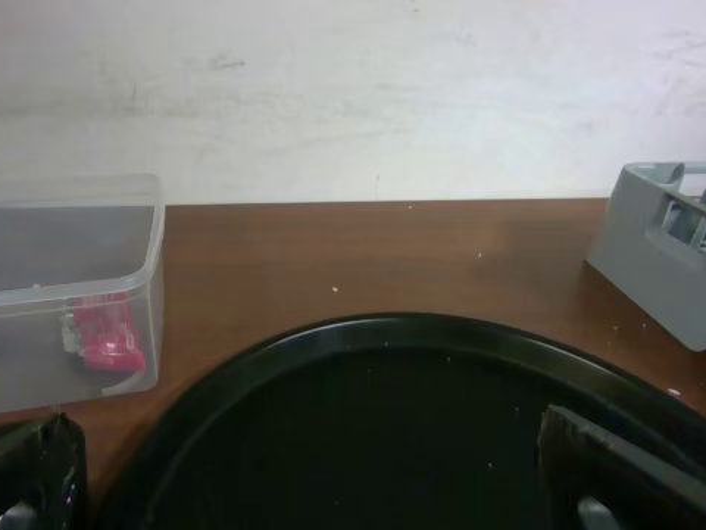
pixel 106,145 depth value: 55 cm
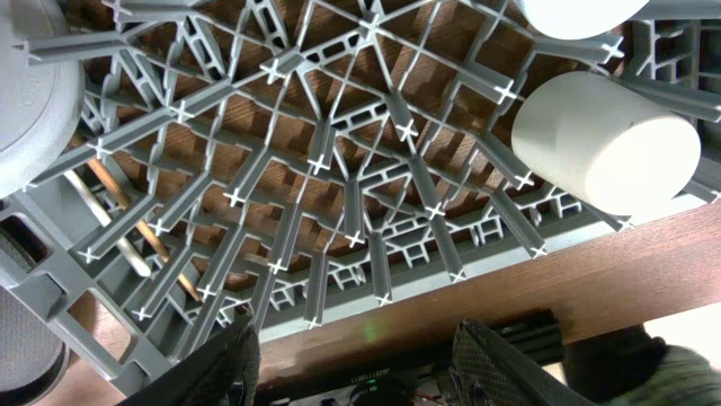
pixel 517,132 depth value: 26 cm
